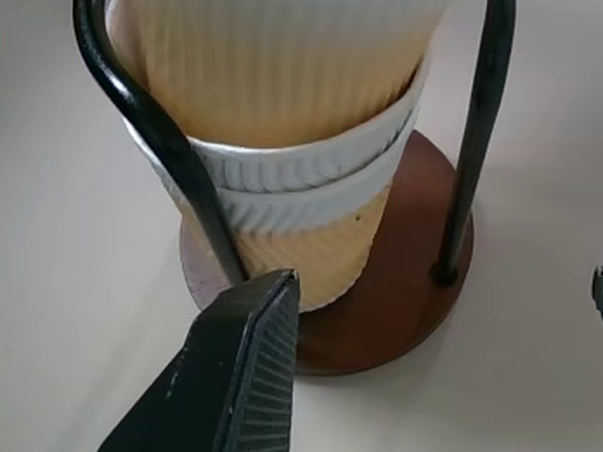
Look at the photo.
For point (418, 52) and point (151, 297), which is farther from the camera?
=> Point (151, 297).
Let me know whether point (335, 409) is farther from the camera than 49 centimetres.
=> No.
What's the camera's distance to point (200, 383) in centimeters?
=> About 7.2 centimetres.
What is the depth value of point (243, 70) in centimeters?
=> About 11.9 centimetres.
